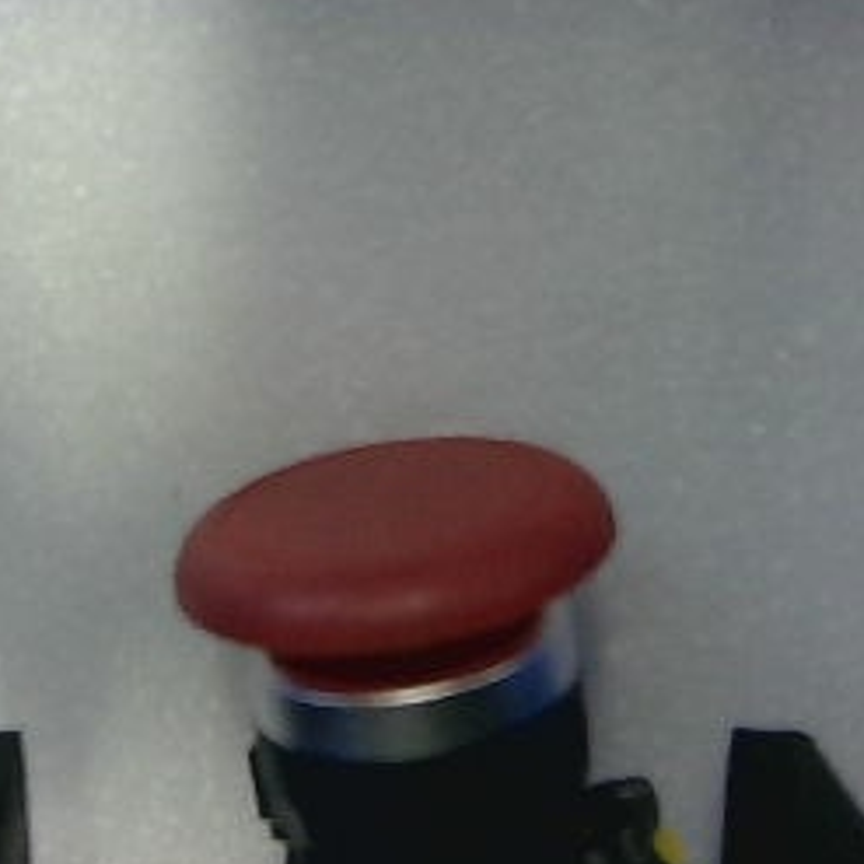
Question: What's the physical length of the red button? Use centimetres.
Answer: 3.8 cm

